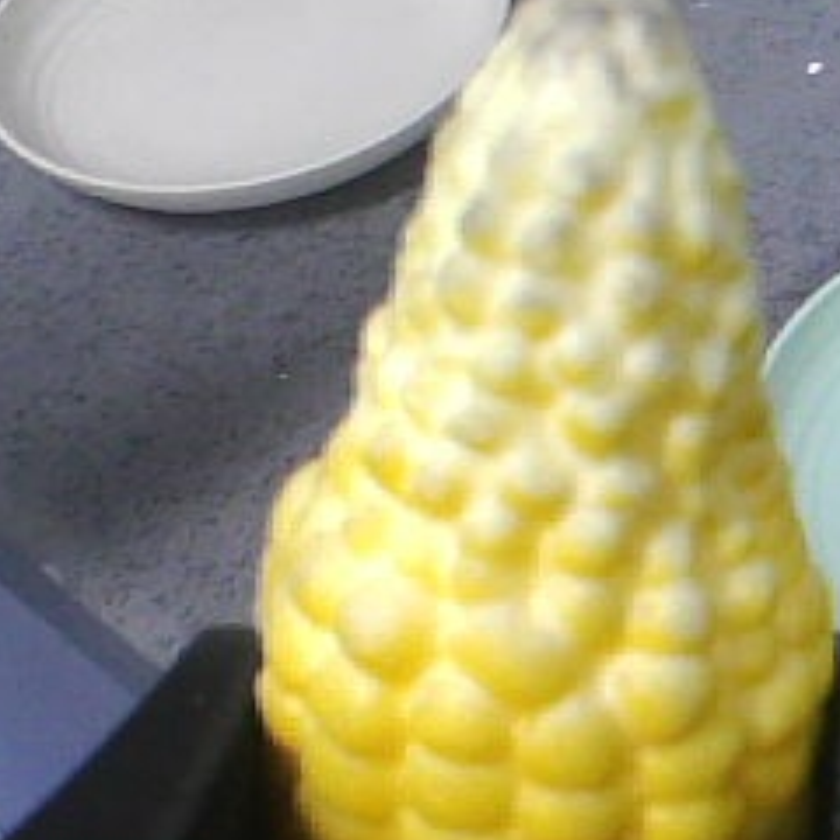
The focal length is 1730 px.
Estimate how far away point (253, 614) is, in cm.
48.6
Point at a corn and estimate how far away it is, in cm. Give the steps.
Position in the image: (544, 607)
Edge pixels: (261, 597), (828, 608)
Size in pixels = √((828 − 261)² + (608 − 597)²) = 567 px
Physical size ≈ 3.5 cm
Depth = focal length × physical size / size in pixels = 1730 × 3.5 / 567 = 10.7 cm
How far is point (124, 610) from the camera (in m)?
0.491
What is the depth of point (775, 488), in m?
0.106
